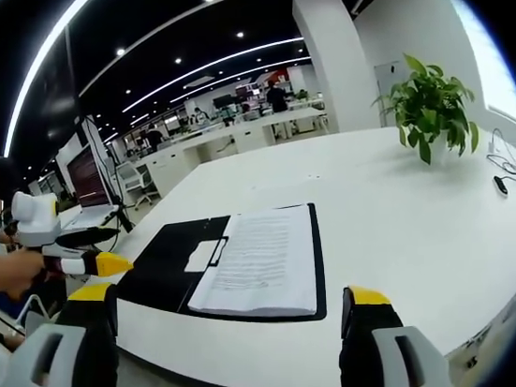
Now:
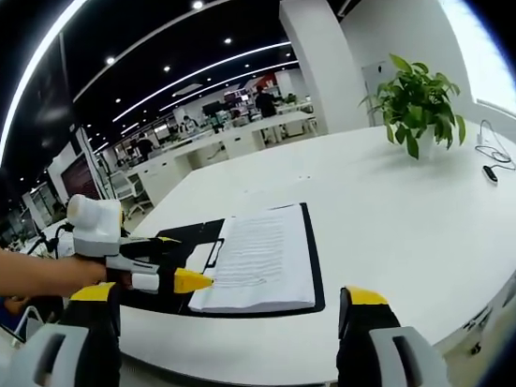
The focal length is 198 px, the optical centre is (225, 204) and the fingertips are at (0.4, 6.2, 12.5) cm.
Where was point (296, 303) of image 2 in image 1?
[297, 310]
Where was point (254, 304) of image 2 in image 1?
[254, 308]
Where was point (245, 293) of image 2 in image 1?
[246, 296]
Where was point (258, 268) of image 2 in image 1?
[261, 270]
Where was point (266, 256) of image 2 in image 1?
[269, 258]
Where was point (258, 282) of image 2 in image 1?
[259, 285]
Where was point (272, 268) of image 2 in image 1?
[274, 271]
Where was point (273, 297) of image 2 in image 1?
[274, 302]
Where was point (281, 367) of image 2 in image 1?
[278, 374]
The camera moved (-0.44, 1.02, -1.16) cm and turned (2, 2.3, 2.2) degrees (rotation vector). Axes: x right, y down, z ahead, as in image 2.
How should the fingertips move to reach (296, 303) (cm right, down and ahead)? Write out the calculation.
Same point in image 1: (297, 310)
Lens distortion: too large to triangulate
Depth by eye ≈ 25.2 cm
Right of the camera ≈ 10.3 cm
Down from the camera ≈ 14.5 cm
From the fingertips = (right, down, depth) - fingertips = (10.3, 14.5, 25.2) - (0.4, 6.2, 12.5) = (9.9, 8.3, 12.7) cm
Is that point where the fingertips would close? no
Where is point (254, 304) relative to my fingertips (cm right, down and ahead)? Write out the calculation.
Same point in image 1: (254, 308)
Lens distortion: too large to triangulate
Depth by eye ≈ 27.7 cm
Right of the camera ≈ 4.4 cm
Down from the camera ≈ 15.4 cm
From the fingertips = (right, down, depth) - fingertips = (4.4, 15.4, 27.7) - (0.4, 6.2, 12.5) = (4.0, 9.2, 15.2) cm
Is that point where the fingertips would close? no
